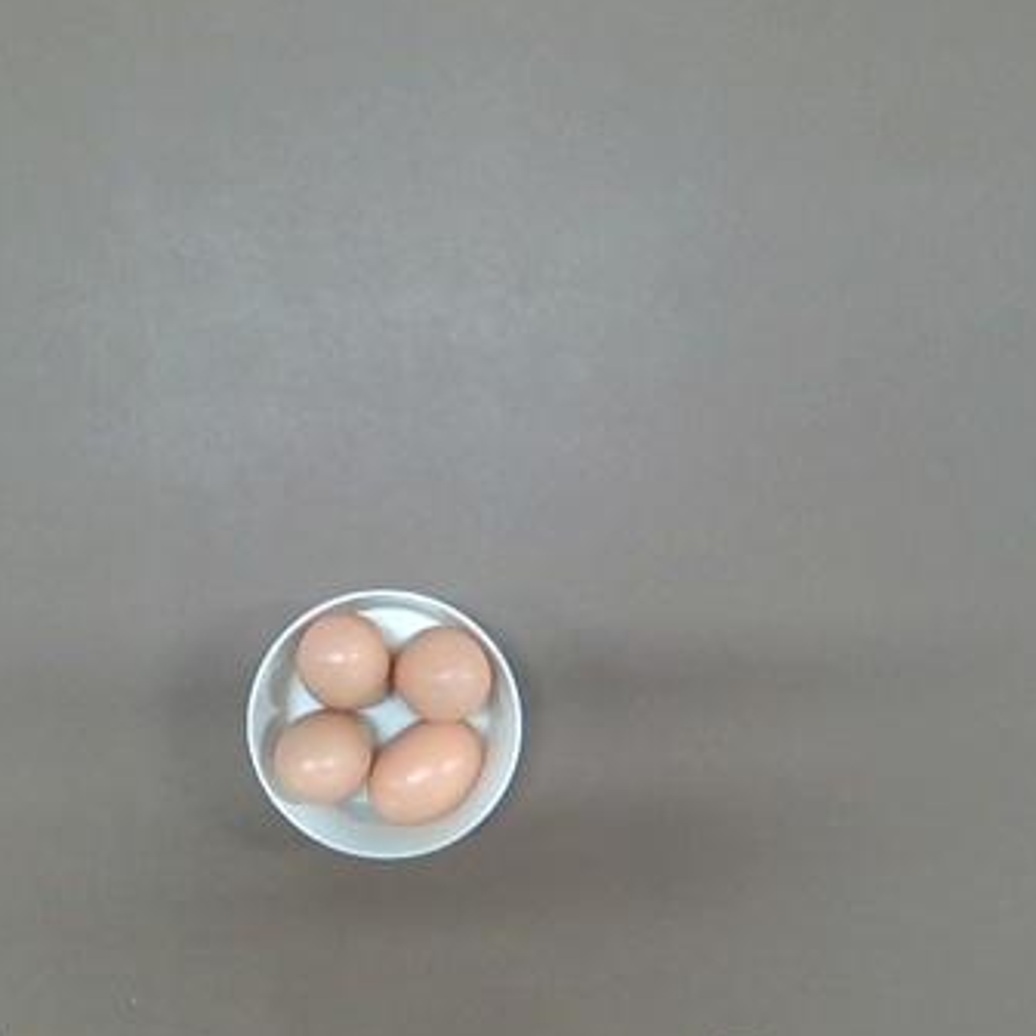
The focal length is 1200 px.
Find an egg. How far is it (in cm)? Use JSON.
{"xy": [427, 766], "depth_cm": 51.9}
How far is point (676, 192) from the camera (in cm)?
53.3
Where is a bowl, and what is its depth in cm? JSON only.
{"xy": [346, 827], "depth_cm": 53.0}
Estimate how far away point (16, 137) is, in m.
0.53
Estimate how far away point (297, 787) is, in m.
0.52
